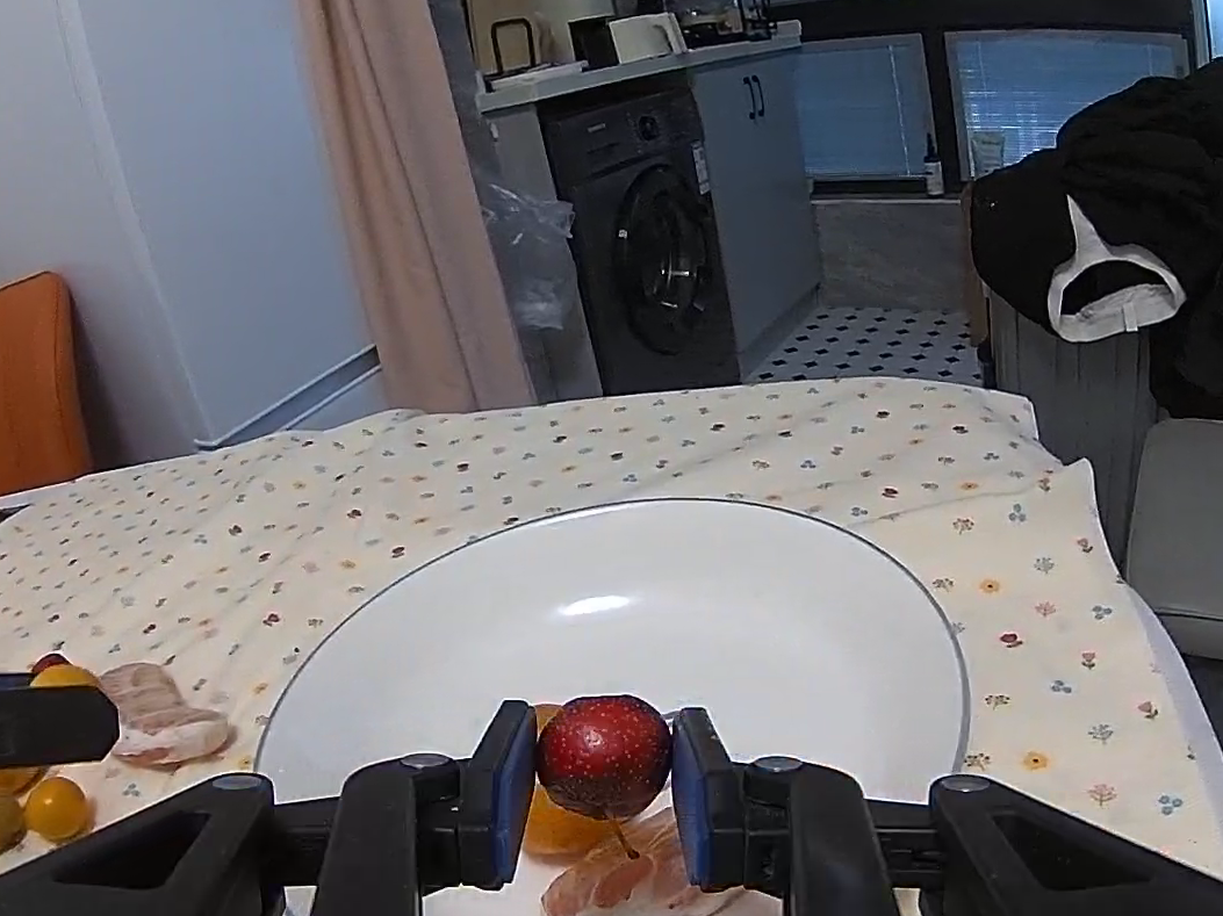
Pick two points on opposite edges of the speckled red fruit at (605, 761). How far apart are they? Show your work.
Actual size: about 2.0 cm
Edge pixels: (605, 694), (605, 820)
Size in pixels = 820 - 694 = 126 px
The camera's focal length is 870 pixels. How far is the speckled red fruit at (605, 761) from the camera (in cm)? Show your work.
Depth = focal length * actual size / size in pixels = 870 * 2.0 / 126 = 13.8 cm
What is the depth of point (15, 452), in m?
1.052
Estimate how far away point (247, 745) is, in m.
0.300
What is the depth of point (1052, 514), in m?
0.303
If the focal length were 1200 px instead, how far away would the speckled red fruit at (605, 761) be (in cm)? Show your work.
Depth = focal length * actual size / size in pixels = 1200 * 2.0 / 126 = 19.0 cm
